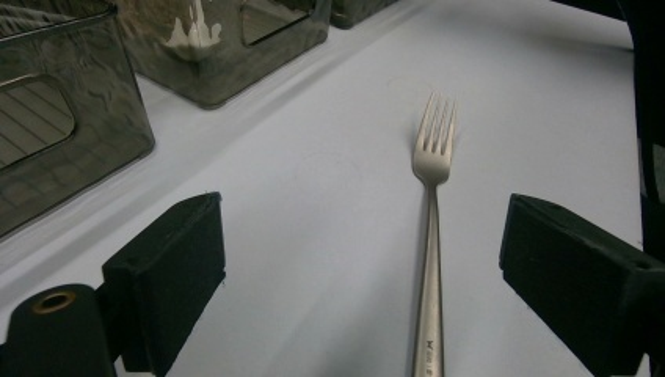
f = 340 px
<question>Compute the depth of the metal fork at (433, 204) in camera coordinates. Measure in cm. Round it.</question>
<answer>19</answer>
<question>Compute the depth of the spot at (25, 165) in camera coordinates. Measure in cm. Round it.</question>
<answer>14</answer>
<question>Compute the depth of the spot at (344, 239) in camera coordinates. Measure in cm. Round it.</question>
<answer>17</answer>
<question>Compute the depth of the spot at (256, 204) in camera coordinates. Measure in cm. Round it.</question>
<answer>18</answer>
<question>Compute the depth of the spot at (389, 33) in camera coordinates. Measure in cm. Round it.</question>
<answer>34</answer>
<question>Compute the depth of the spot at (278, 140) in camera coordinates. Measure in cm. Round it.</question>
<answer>22</answer>
